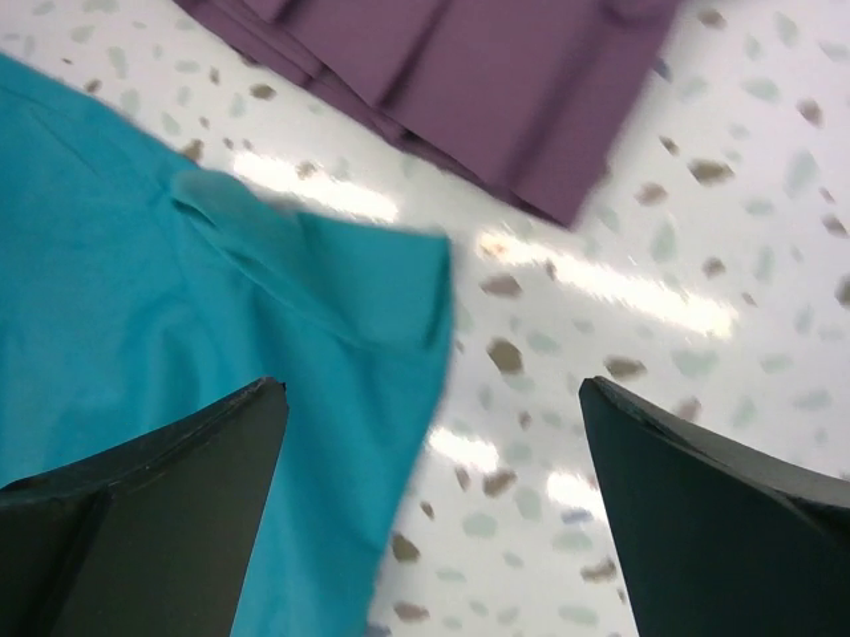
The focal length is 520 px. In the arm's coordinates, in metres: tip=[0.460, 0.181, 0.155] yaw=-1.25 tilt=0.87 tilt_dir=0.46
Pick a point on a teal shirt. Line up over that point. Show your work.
Teal shirt: pixel (157, 288)
Going straight down, the gripper lands at: (475, 354)
Gap right in the picture ≈ -0.184 m
Gap up in the picture ≈ 0.038 m
Picture right, in the arm's axes = (cos(yaw), sin(yaw)) = (cos(-1.25), sin(-1.25)) = (0.315, -0.949)
Picture up, in the arm's axes = (-sin(yaw), cos(yaw)) = (0.949, 0.315)
Move = gap right × picture right + gap up × picture up = -0.184 × (0.315, -0.949) + 0.038 × (0.949, 0.315) = (-0.022, 0.187) m
Target = tip + move = (0.460, 0.181) + (-0.022, 0.187) = (0.438, 0.368) m
Length of the move = √((-0.022)² + 0.187²) = 0.188 m
Lined up before the move (within 0.02 m)? 0.188 ≥ 0.02, so no
